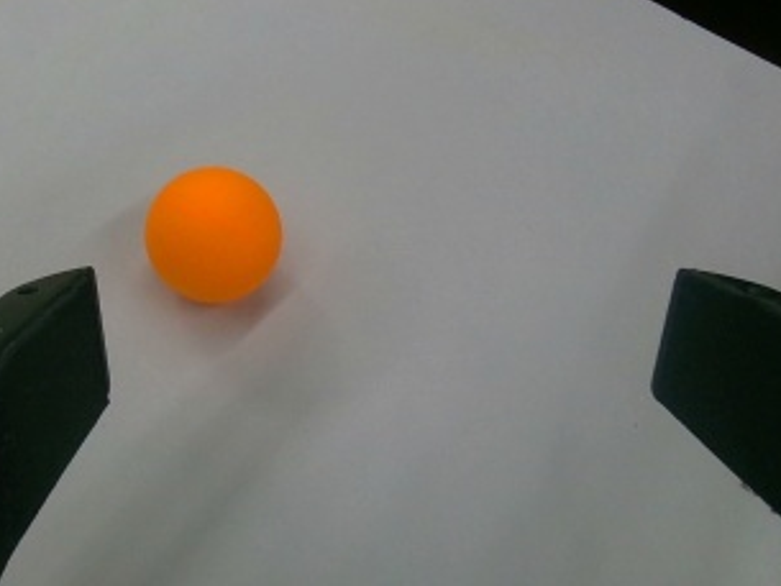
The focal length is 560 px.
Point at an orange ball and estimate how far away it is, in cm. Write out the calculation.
Pixel: (213, 216)
Edges: (213, 167), (213, 303)
Apparent size = 303 − 167 = 136 px
Actual size ≈ 3.9 cm
Depth = focal length × actual size / apparent size = 560 × 3.9 / 136 = 16.1 cm
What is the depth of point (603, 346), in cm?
19.9
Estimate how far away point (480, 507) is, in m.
0.160
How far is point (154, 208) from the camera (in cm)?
16.1
